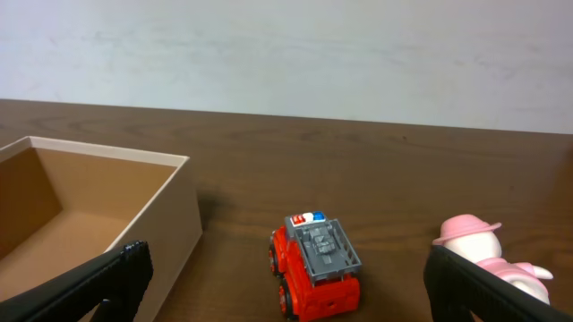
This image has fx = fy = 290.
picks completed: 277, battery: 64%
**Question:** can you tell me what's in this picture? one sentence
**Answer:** a toy vehicle sits on a dark brown surface between an open box on the left and a small plush figure on the right, with two black gripper fingers at the bottom edges.

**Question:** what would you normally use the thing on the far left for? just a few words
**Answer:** holding or storing things

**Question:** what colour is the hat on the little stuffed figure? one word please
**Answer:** pink

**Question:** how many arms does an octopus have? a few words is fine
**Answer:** eight arms

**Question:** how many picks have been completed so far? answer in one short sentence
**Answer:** 277 picks have been completed.

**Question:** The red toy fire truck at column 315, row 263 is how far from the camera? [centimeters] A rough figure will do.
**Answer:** ~22 centimeters

